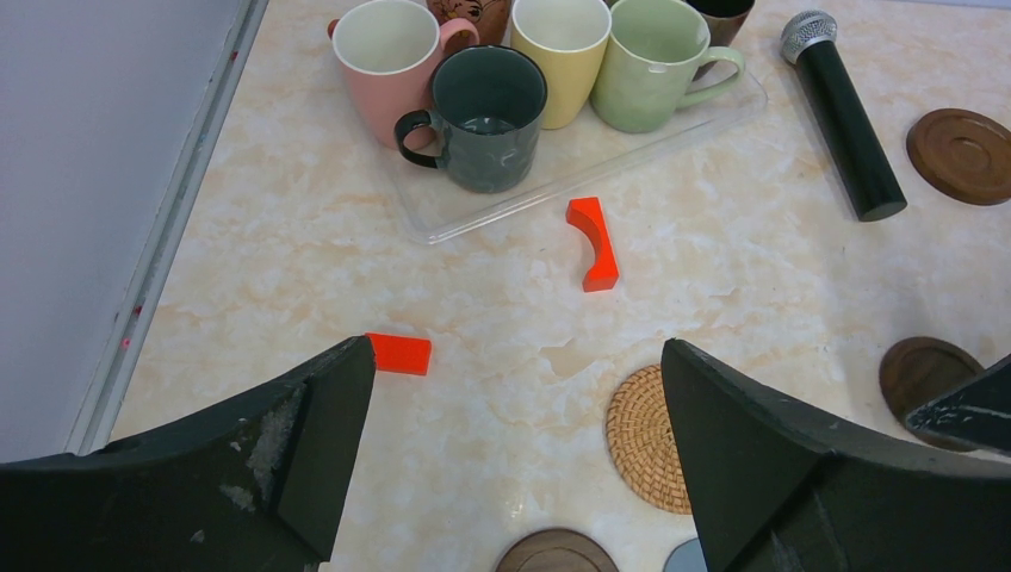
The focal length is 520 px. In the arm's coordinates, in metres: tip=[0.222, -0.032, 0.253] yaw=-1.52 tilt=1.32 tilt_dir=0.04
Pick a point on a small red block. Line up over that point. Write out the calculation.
Small red block: at (402, 352)
Spot straight below the gripper: (498, 462)
Error right in the picture: about -0.072 m
Error up in the picture: about 0.077 m
Picture right, in the arm's axes = (cos(yaw), sin(yaw)) = (cos(-1.52), sin(-1.52)) = (0.051, -0.999)
Picture up, in the arm's axes = (-sin(yaw), cos(yaw)) = (0.999, 0.051)
Move = error right * picture right + error up * picture up = -0.072 * (0.051, -0.999) + 0.077 * (0.999, 0.051) = (0.073, 0.076) m
New position = tip + move = (0.222, -0.032) + (0.073, 0.076) = (0.295, 0.044) m
Distance to move = sqrt(0.073^2 + 0.076^2) = 0.105 m
Lined up before moving (within 0.02 m)? 0.105 >= 0.02, so no
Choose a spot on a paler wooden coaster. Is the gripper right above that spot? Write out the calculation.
Paler wooden coaster: at (640, 435)
Spot straight below the gripper: (498, 462)
Error right in the picture: about 0.103 m
Error up in the picture: about 0.018 m
Picture right, in the arm's axes = (cos(yaw), sin(yaw)) = (cos(-1.52), sin(-1.52)) = (0.051, -0.999)
Picture up, in the arm's axes = (-sin(yaw), cos(yaw)) = (0.999, 0.051)
Move = error right * picture right + error up * picture up = 0.103 * (0.051, -0.999) + 0.018 * (0.999, 0.051) = (0.023, -0.102) m
New position = tip + move = (0.222, -0.032) + (0.023, -0.102) = (0.245, -0.134) m
Distance to move = sqrt(0.023^2 + (-0.102)^2) = 0.105 m
Lined up (within 0.02 m)? 0.105 >= 0.02, so no
